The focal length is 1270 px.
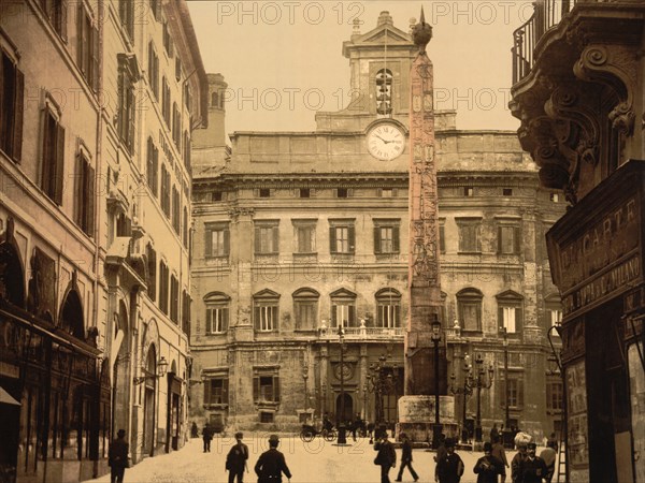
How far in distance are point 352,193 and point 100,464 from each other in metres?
36.4

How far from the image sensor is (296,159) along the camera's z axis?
5809 centimetres

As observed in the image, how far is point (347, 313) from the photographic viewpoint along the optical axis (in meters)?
56.6

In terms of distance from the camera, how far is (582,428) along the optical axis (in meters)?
14.7

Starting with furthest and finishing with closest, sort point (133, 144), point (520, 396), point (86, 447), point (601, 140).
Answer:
point (520, 396), point (133, 144), point (86, 447), point (601, 140)

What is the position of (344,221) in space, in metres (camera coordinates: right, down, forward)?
(1.00, -0.91, 57.88)

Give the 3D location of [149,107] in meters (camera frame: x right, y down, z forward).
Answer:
(-3.95, -3.07, 29.12)

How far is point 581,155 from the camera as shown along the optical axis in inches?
612

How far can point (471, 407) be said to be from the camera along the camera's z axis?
179 ft

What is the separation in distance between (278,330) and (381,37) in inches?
545

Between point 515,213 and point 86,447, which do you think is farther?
point 515,213

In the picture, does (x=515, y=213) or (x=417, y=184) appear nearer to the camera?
(x=417, y=184)

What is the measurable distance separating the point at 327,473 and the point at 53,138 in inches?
442

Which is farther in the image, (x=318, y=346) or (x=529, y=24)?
(x=318, y=346)

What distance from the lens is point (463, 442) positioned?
120ft

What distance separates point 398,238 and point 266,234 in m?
6.01

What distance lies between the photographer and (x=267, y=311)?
187 feet

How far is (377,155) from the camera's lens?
57875 mm

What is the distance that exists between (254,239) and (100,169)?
35933mm

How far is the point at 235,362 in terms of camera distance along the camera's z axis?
185 feet

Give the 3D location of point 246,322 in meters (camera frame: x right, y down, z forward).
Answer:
(-3.39, 3.63, 56.81)

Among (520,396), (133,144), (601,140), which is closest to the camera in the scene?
(601,140)

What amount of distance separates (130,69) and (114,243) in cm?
404
